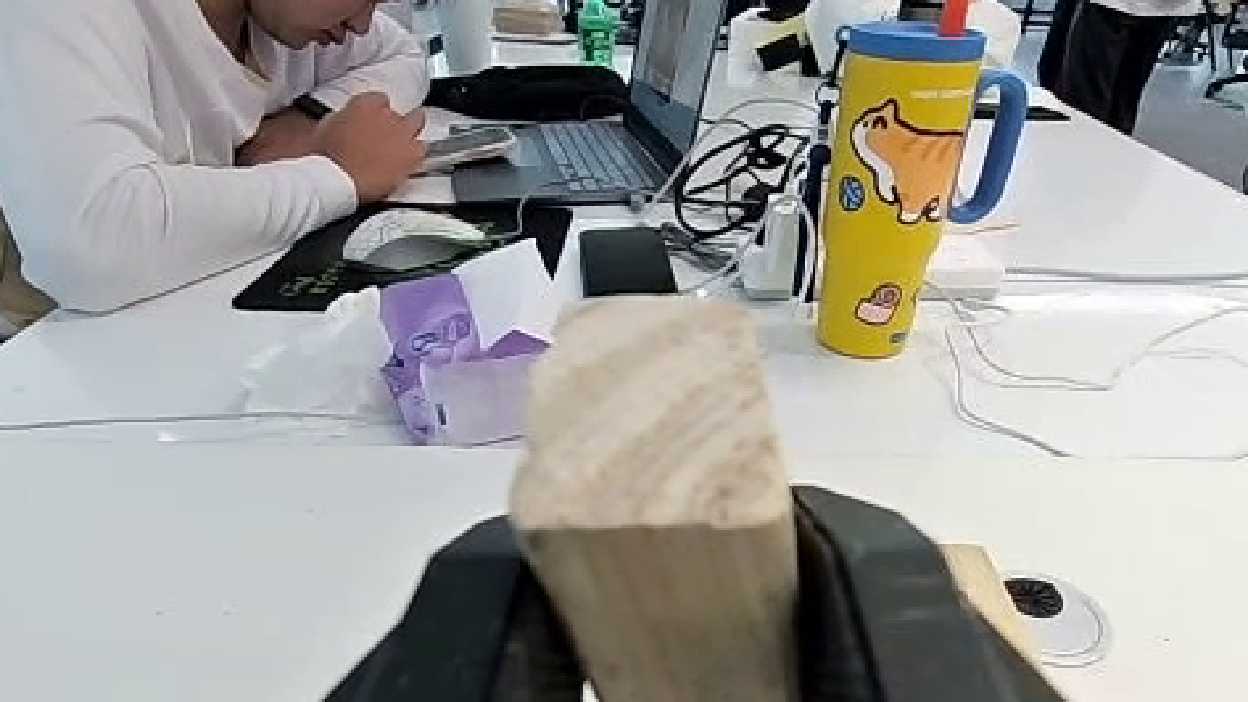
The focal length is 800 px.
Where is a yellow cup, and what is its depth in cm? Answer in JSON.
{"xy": [911, 75], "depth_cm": 42.1}
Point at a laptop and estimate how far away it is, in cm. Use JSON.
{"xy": [565, 164], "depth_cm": 83.3}
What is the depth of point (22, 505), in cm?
37.5
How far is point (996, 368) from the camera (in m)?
0.508
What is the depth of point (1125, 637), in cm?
32.7
